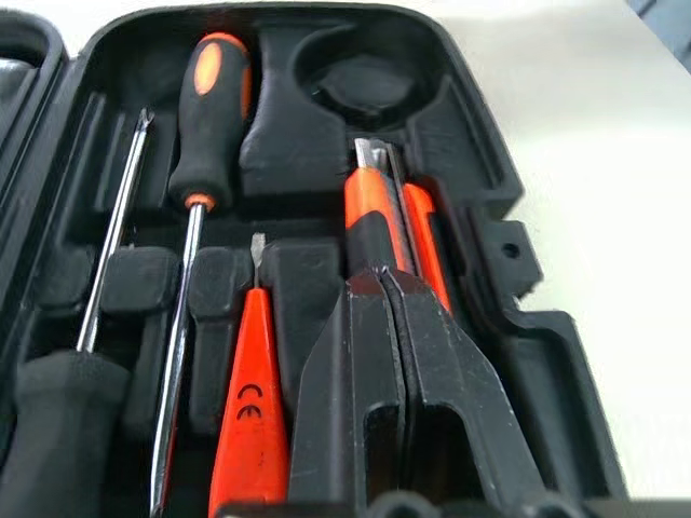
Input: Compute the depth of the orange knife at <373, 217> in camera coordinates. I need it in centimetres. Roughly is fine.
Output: Somewhere near 12 cm.
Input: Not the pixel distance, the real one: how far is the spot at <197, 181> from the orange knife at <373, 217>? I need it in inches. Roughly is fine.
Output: Somewhere around 2 in.
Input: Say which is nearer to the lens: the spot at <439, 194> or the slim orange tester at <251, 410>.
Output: The slim orange tester at <251, 410> is closer.
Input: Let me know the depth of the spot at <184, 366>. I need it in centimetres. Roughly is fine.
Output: It's 11 cm away.
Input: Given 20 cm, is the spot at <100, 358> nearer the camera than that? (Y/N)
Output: Y
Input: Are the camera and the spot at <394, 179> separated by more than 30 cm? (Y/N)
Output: N
